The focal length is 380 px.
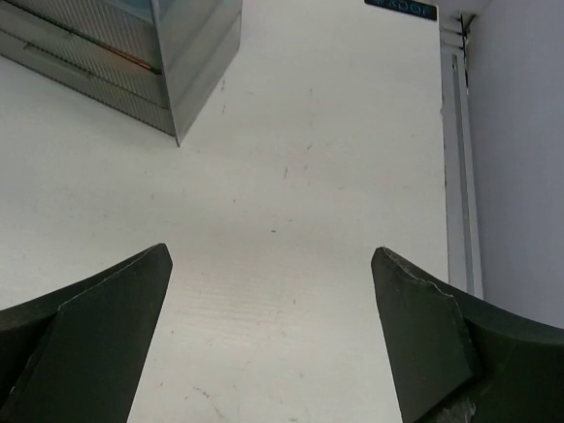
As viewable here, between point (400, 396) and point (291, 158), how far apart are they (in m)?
0.328

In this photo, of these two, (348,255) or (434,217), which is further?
(434,217)

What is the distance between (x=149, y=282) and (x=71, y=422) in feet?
0.160

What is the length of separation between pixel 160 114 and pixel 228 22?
4.99 inches

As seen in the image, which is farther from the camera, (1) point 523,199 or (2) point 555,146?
(1) point 523,199

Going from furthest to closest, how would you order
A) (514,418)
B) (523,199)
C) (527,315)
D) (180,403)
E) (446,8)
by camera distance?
(446,8)
(523,199)
(527,315)
(180,403)
(514,418)

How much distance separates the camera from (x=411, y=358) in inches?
4.13

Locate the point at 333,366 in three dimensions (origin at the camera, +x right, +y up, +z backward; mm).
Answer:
(47, -143, -348)

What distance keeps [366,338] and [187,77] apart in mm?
303

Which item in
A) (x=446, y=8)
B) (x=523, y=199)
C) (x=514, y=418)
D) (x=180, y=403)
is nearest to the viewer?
(x=514, y=418)

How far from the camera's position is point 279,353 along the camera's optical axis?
34.6 cm

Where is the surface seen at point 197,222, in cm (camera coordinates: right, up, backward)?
(-8.4, -1.1, -37.9)

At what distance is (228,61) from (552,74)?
0.356 m

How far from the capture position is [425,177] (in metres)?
0.438

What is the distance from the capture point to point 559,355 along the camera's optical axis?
0.157 ft

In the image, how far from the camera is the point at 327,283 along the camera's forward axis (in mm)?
376

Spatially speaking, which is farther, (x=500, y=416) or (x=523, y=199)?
(x=523, y=199)

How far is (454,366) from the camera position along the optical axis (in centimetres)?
7.7

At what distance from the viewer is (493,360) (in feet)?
0.208

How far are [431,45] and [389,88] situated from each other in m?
0.110

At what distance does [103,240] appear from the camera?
36.1 centimetres

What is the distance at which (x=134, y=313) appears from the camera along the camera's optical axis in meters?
0.115

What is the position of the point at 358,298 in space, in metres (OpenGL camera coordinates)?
(0.076, -0.086, -0.375)
